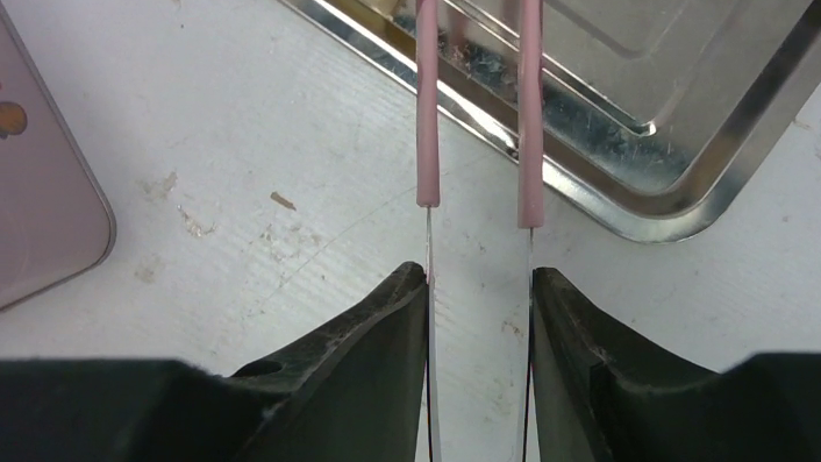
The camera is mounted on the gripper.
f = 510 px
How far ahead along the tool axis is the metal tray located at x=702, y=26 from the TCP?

about 4.7 in

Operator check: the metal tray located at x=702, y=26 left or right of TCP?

right

